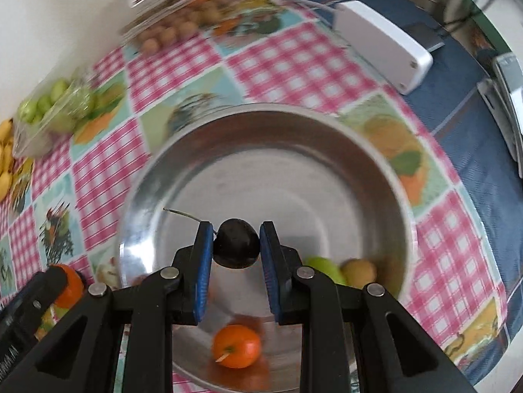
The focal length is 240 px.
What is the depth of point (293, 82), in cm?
21.9
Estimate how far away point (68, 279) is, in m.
0.12
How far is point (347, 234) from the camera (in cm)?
16.1
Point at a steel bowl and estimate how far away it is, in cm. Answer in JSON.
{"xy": [273, 143], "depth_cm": 19.5}
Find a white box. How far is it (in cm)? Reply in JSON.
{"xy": [384, 47], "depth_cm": 17.0}
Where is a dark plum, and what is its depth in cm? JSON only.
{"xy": [237, 246], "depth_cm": 11.7}
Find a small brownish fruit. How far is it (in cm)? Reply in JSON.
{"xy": [359, 271], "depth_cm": 13.3}
